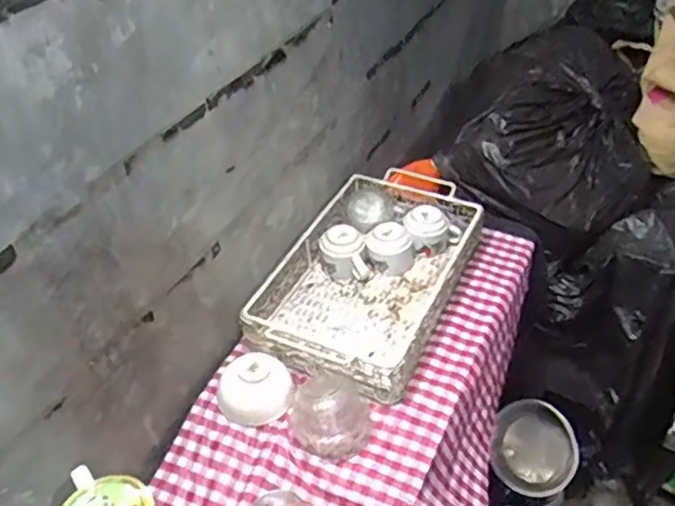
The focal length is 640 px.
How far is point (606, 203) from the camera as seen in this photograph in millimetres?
1205

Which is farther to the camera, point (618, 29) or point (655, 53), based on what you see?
point (618, 29)

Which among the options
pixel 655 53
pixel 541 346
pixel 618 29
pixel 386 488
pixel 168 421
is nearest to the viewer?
pixel 386 488

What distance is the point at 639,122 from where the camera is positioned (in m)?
1.298

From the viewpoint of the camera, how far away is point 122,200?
70.2 cm

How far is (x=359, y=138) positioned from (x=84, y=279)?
2.257ft

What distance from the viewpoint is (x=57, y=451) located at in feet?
2.367

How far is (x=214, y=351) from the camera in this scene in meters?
0.956

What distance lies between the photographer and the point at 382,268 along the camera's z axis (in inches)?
43.62

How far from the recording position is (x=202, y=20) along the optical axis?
735mm

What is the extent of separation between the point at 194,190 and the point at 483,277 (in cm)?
53.4

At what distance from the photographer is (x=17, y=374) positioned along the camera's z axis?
637mm

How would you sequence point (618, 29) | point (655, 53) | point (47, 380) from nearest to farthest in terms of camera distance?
1. point (47, 380)
2. point (655, 53)
3. point (618, 29)

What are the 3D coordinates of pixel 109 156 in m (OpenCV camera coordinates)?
(-0.238, -0.101, 0.666)

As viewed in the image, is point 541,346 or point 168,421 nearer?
point 168,421

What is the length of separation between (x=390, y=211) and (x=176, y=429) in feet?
1.796

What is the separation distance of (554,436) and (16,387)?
1.225 metres

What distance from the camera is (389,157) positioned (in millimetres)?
1403

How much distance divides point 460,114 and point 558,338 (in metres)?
0.615

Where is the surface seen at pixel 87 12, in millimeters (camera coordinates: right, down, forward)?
(-229, -221, 586)

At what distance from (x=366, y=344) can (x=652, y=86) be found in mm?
776

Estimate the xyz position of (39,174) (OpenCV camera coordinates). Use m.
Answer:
(-0.276, -0.073, 0.592)

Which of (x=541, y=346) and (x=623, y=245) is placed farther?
(x=541, y=346)
